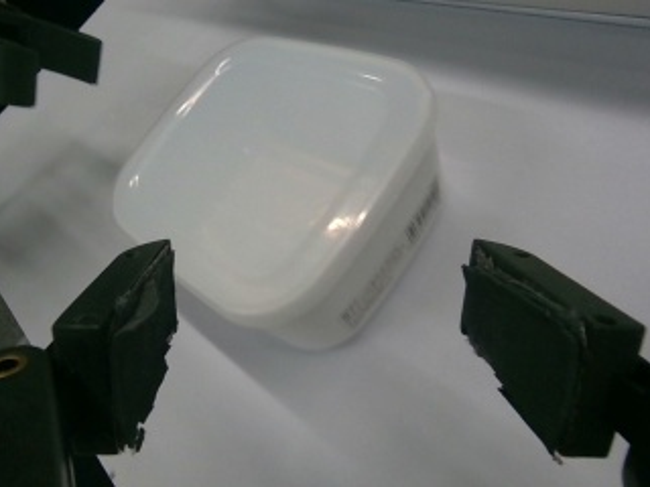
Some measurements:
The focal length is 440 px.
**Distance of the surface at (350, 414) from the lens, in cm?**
18.0

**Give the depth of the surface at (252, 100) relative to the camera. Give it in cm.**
18.7

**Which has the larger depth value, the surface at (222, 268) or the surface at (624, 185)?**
surface at (624, 185)

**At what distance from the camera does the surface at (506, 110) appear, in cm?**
21.9

